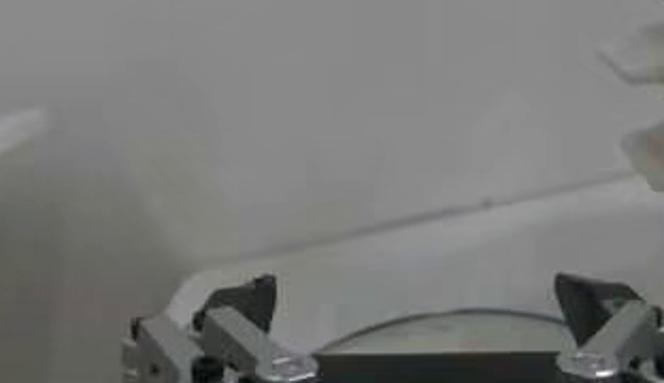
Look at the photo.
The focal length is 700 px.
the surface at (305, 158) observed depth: 73.0 cm.
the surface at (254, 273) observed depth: 73.0 cm.
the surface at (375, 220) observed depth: 74.6 cm.
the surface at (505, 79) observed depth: 68.1 cm.
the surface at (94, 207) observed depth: 77.1 cm.
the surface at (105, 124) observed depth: 73.7 cm.
